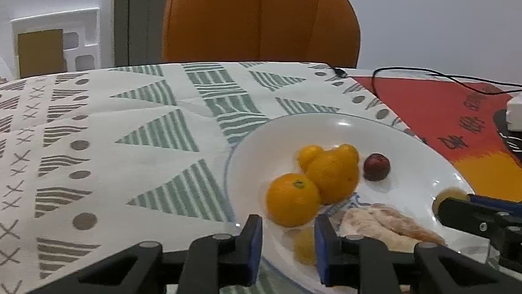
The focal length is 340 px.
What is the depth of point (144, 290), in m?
0.071
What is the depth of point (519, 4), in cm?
64.0
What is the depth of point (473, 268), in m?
0.076
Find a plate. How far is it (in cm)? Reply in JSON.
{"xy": [264, 153], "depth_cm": 27.0}
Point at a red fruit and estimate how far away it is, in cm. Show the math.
Pixel: (377, 166)
Endpoints: (376, 153), (376, 181)
Size in pixels = 181 - 153 = 28 px
True size ≈ 2.5 cm
Distance = focal length * true size / size in pixels = 340 * 2.5 / 28 = 30.4 cm
